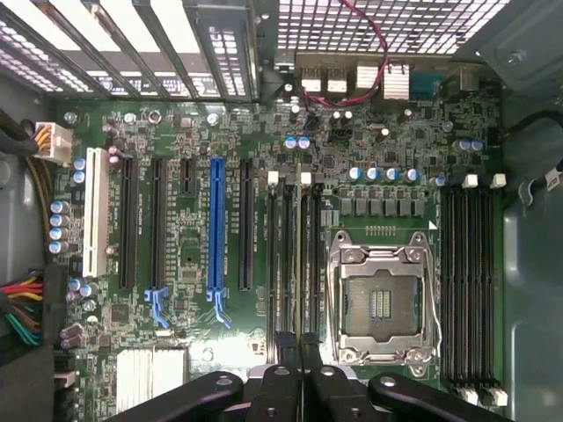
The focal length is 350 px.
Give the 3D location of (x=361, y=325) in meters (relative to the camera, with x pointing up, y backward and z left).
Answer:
(-0.078, -0.243, -0.057)

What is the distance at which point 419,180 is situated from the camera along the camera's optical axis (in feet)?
0.82

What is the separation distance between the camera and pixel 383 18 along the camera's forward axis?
0.18m

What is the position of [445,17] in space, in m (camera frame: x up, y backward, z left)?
(0.103, -0.178, -0.086)

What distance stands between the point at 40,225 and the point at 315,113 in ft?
0.67

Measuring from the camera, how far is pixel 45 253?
9.37 inches

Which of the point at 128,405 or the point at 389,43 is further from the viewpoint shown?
the point at 128,405

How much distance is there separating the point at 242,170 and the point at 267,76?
2.64 inches

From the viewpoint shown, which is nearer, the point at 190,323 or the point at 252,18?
the point at 252,18

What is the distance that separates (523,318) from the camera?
23.3 centimetres

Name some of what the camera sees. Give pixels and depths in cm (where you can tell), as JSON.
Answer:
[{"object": "ram", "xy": [299, 254]}, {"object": "CPU socket", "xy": [379, 300], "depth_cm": 24.4}]

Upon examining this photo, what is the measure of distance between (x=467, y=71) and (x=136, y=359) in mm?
294

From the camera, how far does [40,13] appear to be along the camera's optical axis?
14.9 centimetres

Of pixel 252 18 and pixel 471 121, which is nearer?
pixel 252 18

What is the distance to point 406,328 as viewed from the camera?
0.24 m

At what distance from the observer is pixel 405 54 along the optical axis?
21.7cm

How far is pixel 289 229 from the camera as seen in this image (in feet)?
0.80

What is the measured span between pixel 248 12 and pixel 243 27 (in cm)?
1.0
